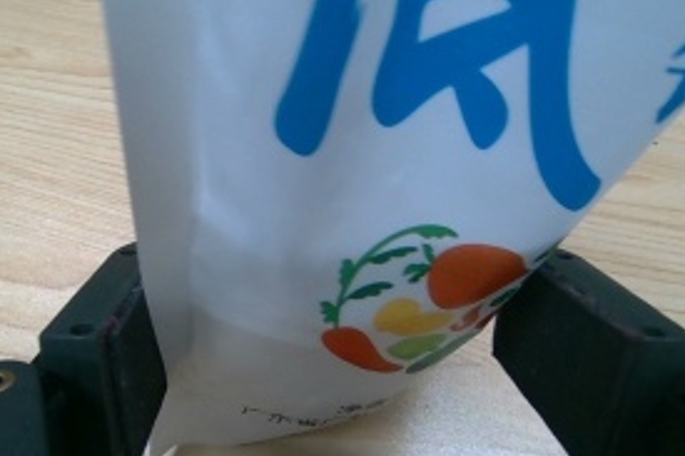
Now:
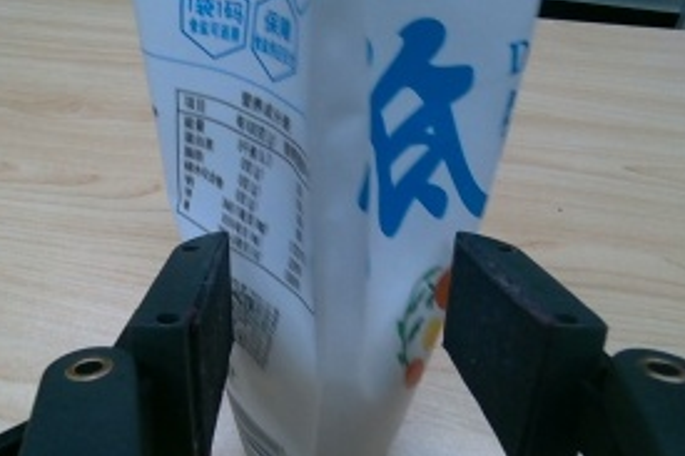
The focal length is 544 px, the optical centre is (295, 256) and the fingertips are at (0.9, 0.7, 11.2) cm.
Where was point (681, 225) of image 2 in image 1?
out of view
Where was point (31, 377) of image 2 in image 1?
[34, 279]
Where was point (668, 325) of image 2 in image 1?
out of view
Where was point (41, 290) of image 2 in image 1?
[51, 185]
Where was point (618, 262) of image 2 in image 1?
out of view
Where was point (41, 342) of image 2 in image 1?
[47, 242]
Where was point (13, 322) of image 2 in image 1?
[18, 218]
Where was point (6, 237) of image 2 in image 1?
[15, 127]
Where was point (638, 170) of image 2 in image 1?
out of view
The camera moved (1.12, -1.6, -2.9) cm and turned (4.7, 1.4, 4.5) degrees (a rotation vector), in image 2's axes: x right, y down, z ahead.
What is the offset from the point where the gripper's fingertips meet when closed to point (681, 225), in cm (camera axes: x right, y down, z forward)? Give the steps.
In image 1: out of view, so can't triangulate
Depth by eye ~ 23.5 cm
Right of the camera ~ 16.9 cm
Down from the camera ~ -1.4 cm
Offset = (right, down, depth) - fingertips = (16.9, -1.4, 23.5) - (0.9, 0.7, 11.2) = (16.0, -2.1, 12.3) cm
Between the fingers? no
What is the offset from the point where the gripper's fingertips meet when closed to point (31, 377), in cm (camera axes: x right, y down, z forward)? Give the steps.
In image 1: (34, 279)
Lens distortion: small
Without the rotation = (34, 279) rotated by (-4.7, -1.4, -4.5) degrees = (20, 346)
Disparity in y = 346 - 377 = -31 px
Pixels from centre = 346 - 256 = 90 px
Depth = (focal length * move down - pixels from centre * move ahead) / disparity = (544 * (-1.6) - 90 * (-2.9)) / (-31) = (-870.4 - (-261)) / (-31) = -609.4 / (-31) = 19.7 cm
Right of the camera = (x - centre x) * depth / focal length = (31 - 295) * 19.7 / 544 = -9.6 cm
Down from the camera = (y - centre y) * depth / focal length = (377 - 256) * 19.7 / 544 = 4.4 cm
Offset = (right, down, depth) - fingertips = (-9.6, 4.4, 19.7) - (0.9, 0.7, 11.2) = (-10.5, 3.7, 8.5) cm
Between the fingers? no
